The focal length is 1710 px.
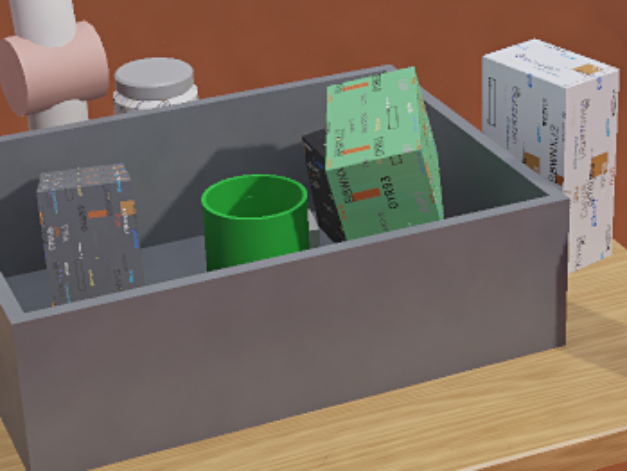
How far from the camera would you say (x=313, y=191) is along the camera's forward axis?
1.42m

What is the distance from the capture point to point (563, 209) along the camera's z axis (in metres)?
1.20

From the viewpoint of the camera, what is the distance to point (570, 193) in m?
1.32

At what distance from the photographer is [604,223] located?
1.36 meters

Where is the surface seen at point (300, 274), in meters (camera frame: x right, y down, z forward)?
(-0.008, 0.026, 1.137)

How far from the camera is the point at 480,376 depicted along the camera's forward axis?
4.000ft

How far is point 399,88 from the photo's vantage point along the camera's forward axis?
125.1 cm

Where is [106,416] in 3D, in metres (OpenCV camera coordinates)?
(-0.135, 0.118, 1.123)

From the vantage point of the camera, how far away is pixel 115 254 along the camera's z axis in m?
1.17

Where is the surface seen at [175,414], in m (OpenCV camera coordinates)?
(-0.092, 0.119, 1.143)

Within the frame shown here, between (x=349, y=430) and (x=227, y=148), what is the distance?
334 millimetres

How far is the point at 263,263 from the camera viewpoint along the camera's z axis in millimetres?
1129

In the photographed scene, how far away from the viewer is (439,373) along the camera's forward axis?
1.22 metres

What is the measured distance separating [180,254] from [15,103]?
18.0 centimetres
